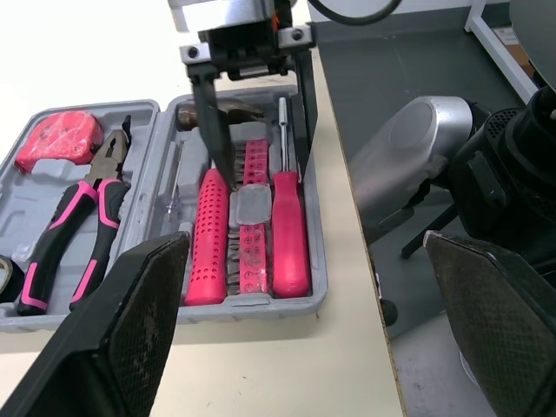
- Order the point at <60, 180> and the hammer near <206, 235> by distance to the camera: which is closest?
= hammer near <206, 235>
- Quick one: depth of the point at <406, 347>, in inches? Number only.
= 11.7
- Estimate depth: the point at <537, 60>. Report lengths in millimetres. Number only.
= 184
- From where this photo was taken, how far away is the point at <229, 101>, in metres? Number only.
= 0.288
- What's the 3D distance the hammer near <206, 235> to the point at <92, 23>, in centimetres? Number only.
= 40.3
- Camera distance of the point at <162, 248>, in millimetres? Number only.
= 82
